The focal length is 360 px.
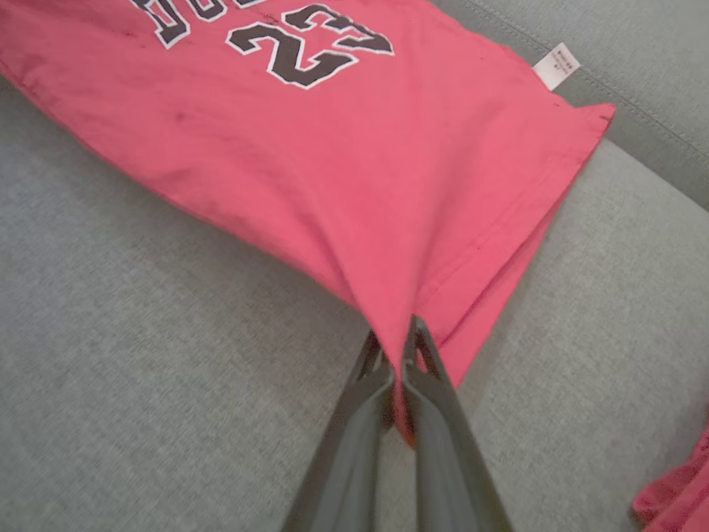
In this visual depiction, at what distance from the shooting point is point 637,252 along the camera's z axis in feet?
0.611

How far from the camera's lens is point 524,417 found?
0.131 m

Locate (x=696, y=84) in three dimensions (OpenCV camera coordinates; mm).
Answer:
(375, -202, 366)

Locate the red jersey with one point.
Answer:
[365, 185]

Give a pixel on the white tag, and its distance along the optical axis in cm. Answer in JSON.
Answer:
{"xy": [557, 65], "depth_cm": 36.2}

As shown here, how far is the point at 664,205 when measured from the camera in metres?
0.217

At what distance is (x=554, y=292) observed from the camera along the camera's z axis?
0.163 m

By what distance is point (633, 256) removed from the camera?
0.605 feet

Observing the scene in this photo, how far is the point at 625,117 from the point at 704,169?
0.105 metres

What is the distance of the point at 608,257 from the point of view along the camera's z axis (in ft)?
0.596

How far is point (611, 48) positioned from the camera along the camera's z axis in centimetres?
36.0

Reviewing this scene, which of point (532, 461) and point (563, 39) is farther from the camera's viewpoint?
point (563, 39)

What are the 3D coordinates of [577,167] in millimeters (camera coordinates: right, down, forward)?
(136, -61, 214)

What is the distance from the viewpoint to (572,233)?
187 millimetres

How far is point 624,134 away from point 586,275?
0.292 metres

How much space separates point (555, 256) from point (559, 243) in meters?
0.010

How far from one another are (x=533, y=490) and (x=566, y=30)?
0.431m
